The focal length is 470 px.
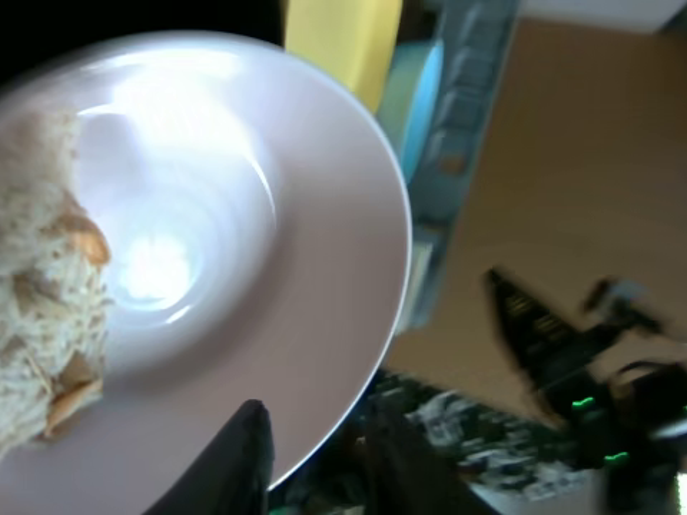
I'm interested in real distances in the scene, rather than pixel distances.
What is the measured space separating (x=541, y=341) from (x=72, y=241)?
410mm

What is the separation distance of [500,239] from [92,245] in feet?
3.195

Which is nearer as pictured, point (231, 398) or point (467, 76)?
point (231, 398)

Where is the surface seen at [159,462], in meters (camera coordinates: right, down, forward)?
(-0.053, 0.060, 0.131)

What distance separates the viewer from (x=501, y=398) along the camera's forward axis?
102.9 cm

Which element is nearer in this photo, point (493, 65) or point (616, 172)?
point (493, 65)

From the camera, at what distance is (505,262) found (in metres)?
1.004

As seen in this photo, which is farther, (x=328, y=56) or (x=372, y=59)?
(x=372, y=59)

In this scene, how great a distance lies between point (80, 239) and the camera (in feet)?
0.357

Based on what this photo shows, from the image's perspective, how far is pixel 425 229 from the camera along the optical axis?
1.574 feet

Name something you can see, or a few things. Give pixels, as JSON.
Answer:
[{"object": "bowl", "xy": [239, 202]}]

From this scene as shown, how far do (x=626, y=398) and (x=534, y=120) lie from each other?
0.682 m

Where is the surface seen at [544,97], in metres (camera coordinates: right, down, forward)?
(0.406, -0.324, 0.968)

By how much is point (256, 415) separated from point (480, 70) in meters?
0.446

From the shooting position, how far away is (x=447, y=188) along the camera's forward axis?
47.0 centimetres

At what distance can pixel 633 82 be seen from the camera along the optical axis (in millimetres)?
935

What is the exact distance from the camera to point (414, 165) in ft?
1.437

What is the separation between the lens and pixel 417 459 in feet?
0.225
